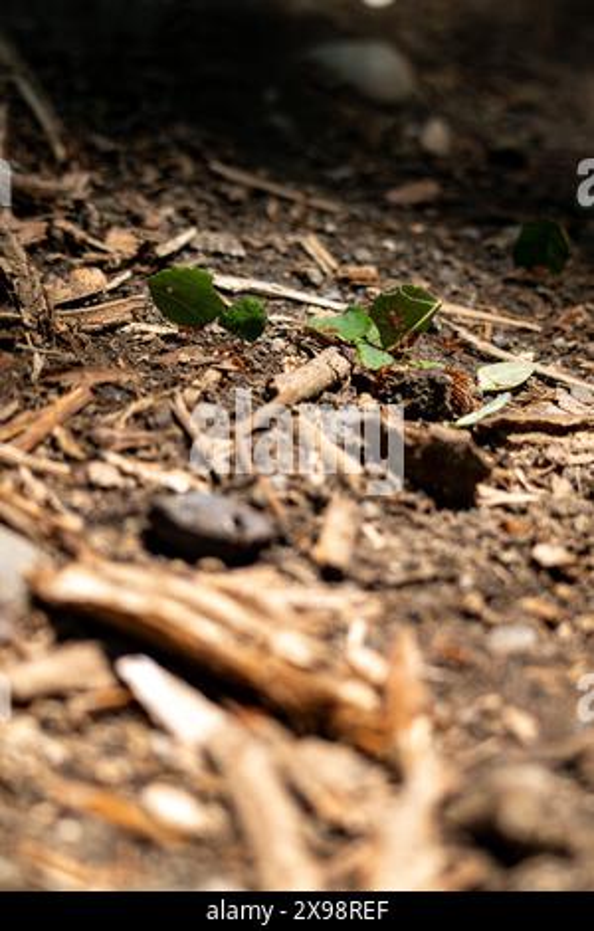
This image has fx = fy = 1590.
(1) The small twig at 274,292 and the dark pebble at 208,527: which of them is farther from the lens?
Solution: the small twig
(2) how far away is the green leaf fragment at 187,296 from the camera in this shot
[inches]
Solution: approximately 11.4 in
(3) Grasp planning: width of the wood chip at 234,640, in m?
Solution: approximately 0.015 m
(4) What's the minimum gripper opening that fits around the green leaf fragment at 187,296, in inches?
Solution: approximately 0.4 in
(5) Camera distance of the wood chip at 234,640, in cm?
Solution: approximately 23.2 cm
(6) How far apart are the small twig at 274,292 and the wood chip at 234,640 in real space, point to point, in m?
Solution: approximately 0.099 m
